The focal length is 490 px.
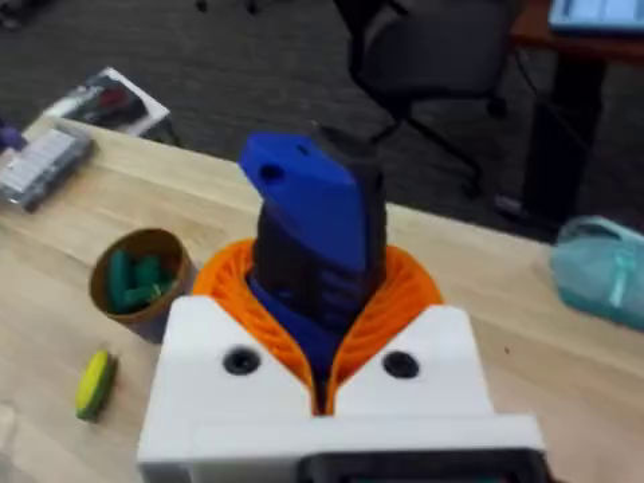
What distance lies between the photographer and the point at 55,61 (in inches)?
126.21

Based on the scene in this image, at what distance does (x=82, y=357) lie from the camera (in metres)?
0.712

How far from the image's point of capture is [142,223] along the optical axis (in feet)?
2.857

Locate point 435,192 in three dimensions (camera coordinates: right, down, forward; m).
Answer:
(0.429, -0.187, 1.878)

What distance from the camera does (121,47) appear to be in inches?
122.65

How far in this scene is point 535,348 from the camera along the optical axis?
60.1 cm

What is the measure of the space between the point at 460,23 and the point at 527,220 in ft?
2.285

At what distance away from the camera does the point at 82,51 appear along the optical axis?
3.209 metres

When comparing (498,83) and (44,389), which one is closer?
(44,389)

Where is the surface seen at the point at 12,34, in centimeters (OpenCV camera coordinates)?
(-236.3, -158.6, 364.3)

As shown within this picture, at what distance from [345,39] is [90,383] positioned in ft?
7.966

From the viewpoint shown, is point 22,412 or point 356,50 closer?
point 22,412

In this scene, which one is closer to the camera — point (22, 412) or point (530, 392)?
point (530, 392)

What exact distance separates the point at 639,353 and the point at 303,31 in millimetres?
2630

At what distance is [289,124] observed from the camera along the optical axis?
2296 millimetres

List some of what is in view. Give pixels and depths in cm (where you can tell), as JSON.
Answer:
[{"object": "blue screwdriver", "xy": [314, 235]}, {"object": "orange-tan bucket", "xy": [144, 279], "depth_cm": 69.9}, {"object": "yellow corn vegetable", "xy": [97, 383], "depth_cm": 64.8}]

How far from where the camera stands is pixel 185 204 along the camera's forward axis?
0.880m

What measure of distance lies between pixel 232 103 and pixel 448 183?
1212 mm
